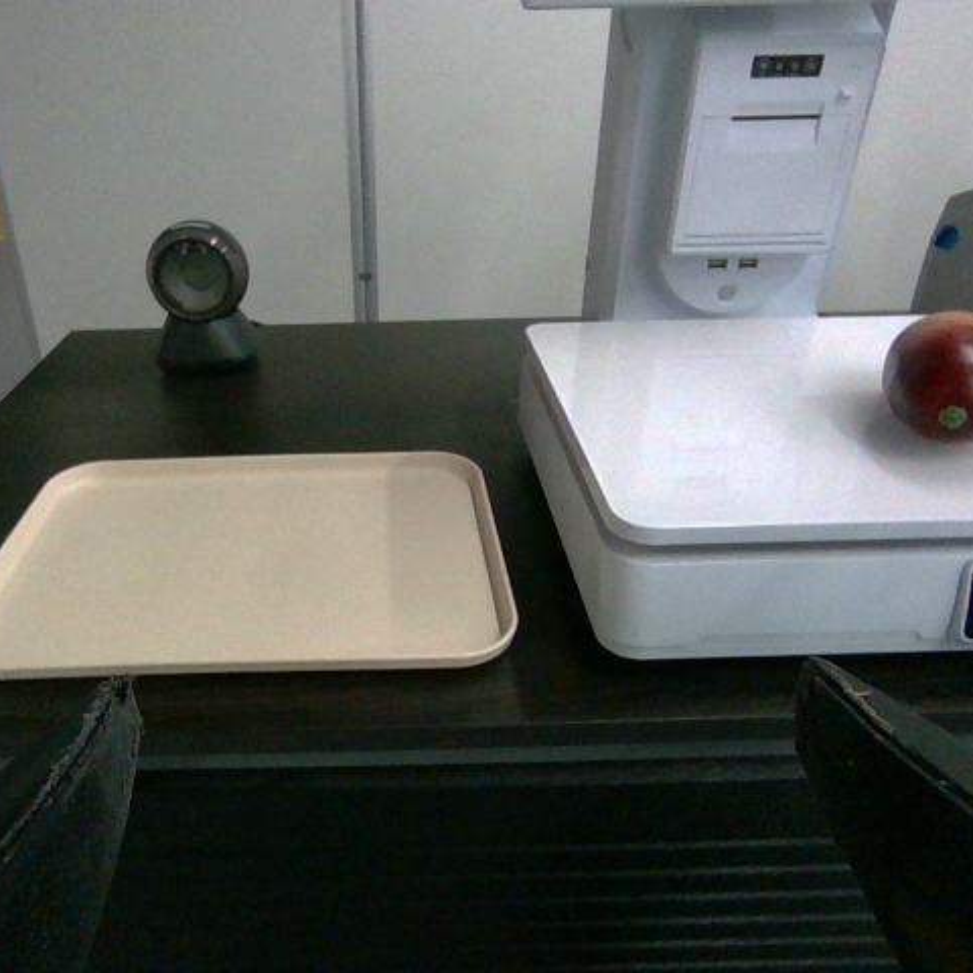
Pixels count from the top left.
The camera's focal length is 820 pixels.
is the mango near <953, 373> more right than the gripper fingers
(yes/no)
yes

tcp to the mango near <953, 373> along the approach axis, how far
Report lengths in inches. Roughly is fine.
12 inches

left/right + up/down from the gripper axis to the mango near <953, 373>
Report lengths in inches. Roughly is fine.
right 11 inches, then down 3 inches

